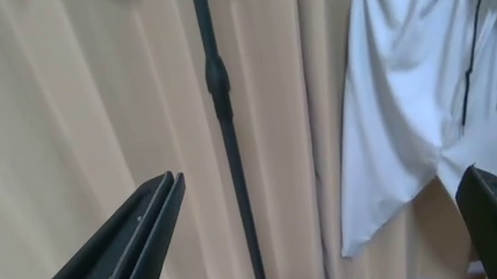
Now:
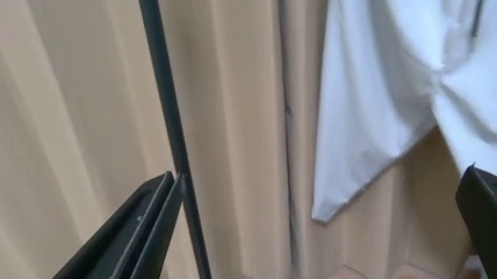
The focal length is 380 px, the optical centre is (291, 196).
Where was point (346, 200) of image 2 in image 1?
[369, 238]
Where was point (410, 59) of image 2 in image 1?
[416, 139]
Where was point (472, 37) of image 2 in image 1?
[462, 125]
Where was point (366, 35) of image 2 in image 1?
[378, 120]
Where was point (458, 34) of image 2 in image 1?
[451, 123]
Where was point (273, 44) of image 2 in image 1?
[305, 133]
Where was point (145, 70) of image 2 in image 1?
[205, 164]
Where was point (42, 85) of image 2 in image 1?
[122, 186]
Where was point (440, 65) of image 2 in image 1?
[440, 144]
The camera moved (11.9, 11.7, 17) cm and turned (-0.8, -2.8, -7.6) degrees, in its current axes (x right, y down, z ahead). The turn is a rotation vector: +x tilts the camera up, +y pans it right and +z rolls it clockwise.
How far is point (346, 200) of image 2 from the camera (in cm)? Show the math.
Same point in image 1: (369, 238)
Lens distortion: small
Without the rotation = (369, 238) rotated by (0.8, 2.8, 7.6) degrees = (382, 244)
Disparity in y = 244 - 200 = 44 px
Pixels from centre = 244 - 196 = 48 px
Depth = (focal length * move down - pixels from centre * move ahead) / disparity = (380 * 11.7 - 48 * 17) / 44 = (4446 - 816) / 44 = 3630 / 44 = 82.5 cm
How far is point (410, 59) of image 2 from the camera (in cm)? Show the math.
Same point in image 1: (416, 139)
Lens distortion: small
Without the rotation = (416, 139) rotated by (0.8, 2.8, 7.6) degrees = (444, 151)
Disparity in y = 151 - 59 = 92 px
Pixels from centre = 151 - 196 = -45 px
Depth = (focal length * move down - pixels from centre * move ahead) / disparity = (380 * 11.7 - (-45) * 17) / 92 = (4446 - (-765)) / 92 = 5211 / 92 = 56.6 cm
